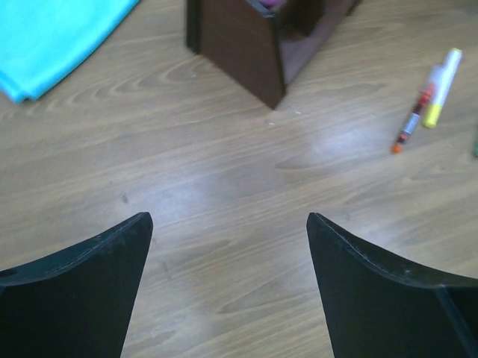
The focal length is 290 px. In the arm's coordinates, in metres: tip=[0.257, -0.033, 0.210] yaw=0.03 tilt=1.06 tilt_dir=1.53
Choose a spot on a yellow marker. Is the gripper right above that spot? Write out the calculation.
Yellow marker: at (452, 61)
Where the gripper would land: (217, 228)
Offset right in the picture ~ 0.325 m
Offset up in the picture ~ 0.228 m
Picture right, in the arm's axes = (cos(yaw), sin(yaw)) = (cos(0.03), sin(0.03)) = (1.000, 0.030)
Picture up, in the arm's axes = (-sin(yaw), cos(yaw)) = (-0.030, 1.000)
Move = offset right * picture right + offset up * picture up = 0.325 * (1.000, 0.030) + 0.228 * (-0.030, 1.000) = (0.318, 0.238) m
Target = tip + move = (0.257, -0.033) + (0.318, 0.238) = (0.575, 0.205) m
Distance to move = sqrt(0.318**2 + 0.238**2) = 0.397 m
Lined up (within 0.02 m)? 0.397 >= 0.02, so no
